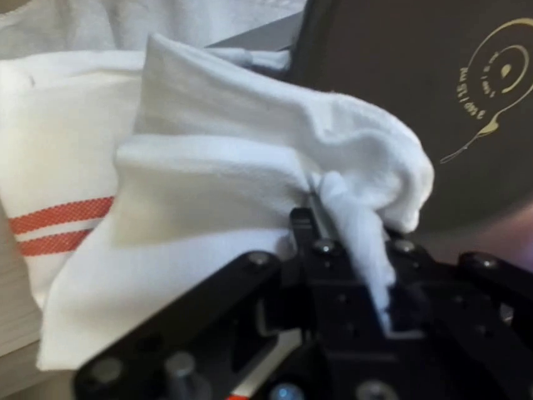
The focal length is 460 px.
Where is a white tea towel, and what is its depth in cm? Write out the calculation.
Pixel: (177, 184)
Edge pixels: (10, 220), (418, 140)
Apparent size = sqrt((418 - 10)**2 + (220 - 140)**2) = 416 px
Actual size ~ 16.4 cm
Distance from the camera = focal length * actual size / apparent size = 460 * 16.4 / 416 = 18.1 cm
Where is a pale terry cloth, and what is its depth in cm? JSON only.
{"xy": [88, 14], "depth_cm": 36.7}
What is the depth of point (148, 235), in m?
0.176
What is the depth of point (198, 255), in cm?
16.9
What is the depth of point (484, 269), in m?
0.118
